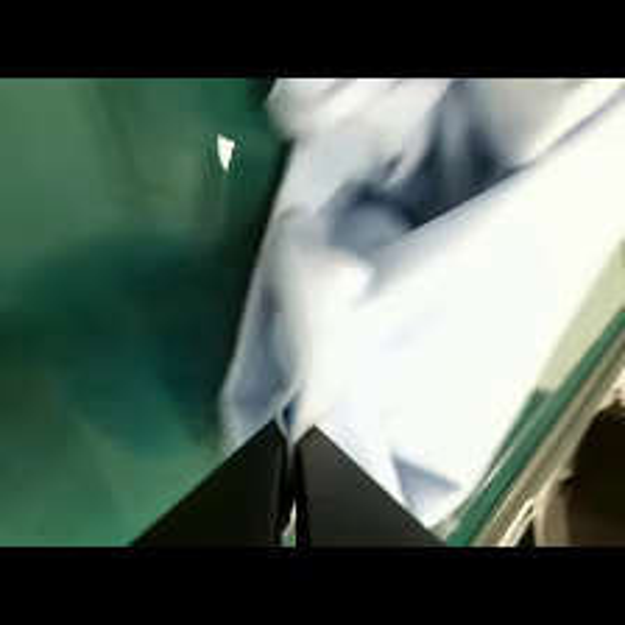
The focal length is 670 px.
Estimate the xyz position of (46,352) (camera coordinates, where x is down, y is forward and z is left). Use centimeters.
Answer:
(0.8, 17.8, 6.5)

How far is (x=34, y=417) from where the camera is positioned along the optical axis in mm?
182

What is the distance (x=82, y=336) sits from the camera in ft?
0.598

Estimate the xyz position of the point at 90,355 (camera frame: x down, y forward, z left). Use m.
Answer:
(0.009, 0.186, 0.056)

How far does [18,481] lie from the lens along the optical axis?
0.183 m

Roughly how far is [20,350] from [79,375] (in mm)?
19

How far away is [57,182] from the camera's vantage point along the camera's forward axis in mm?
163

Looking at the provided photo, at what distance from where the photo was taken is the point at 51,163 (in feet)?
0.525

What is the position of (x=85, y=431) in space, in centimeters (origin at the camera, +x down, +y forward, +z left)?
(3.1, 19.3, 5.9)

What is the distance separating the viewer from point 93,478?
0.657ft

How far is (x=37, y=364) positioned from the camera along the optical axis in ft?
0.582

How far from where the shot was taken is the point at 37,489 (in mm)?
188

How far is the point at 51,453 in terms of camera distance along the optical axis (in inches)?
7.40

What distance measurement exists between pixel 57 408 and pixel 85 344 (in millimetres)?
20
